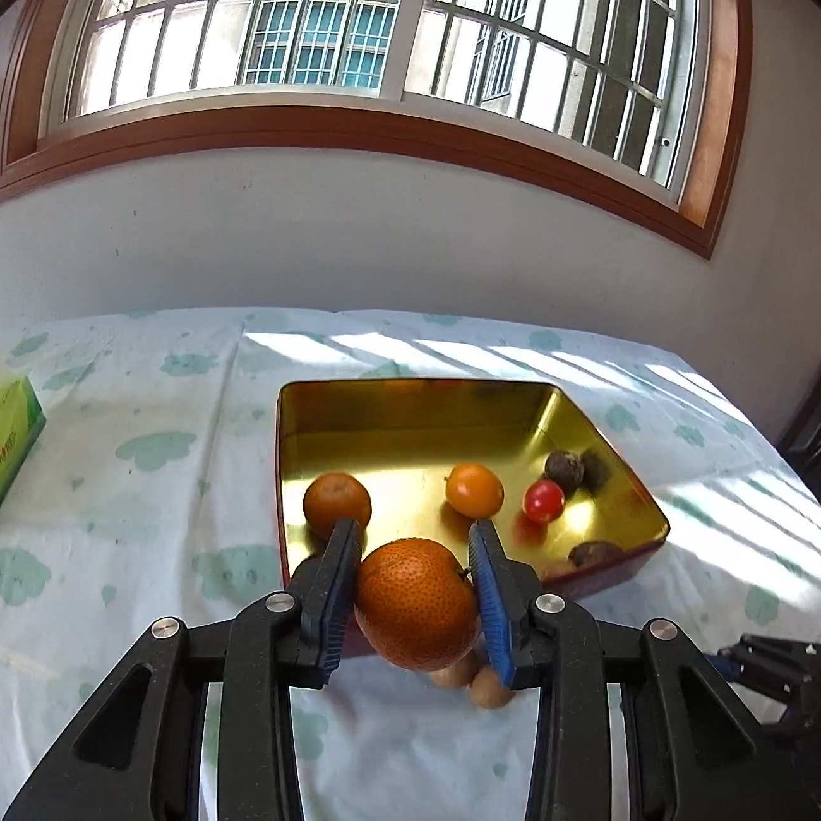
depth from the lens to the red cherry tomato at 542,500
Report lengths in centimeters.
~25.0 cm

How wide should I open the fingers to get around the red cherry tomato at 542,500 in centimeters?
~3.1 cm

